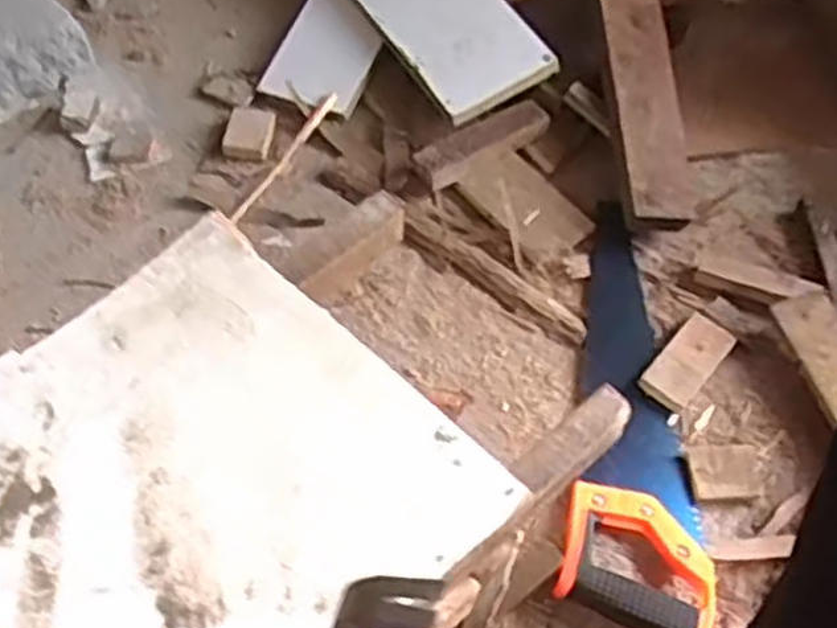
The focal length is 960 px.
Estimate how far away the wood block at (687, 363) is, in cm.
82.5
